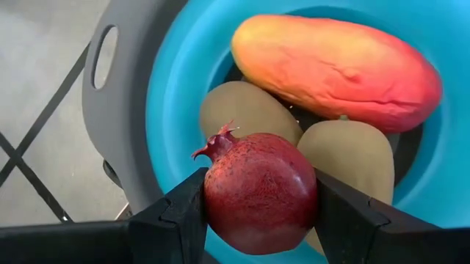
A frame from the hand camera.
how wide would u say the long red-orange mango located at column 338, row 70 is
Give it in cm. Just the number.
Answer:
4.9
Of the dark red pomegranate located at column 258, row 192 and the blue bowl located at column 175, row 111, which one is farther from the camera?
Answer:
blue bowl
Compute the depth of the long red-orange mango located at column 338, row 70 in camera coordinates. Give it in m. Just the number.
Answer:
0.114
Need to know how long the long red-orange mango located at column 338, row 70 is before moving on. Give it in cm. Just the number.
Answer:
11.2
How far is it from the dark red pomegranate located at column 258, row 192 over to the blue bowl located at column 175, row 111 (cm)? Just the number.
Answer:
7.8
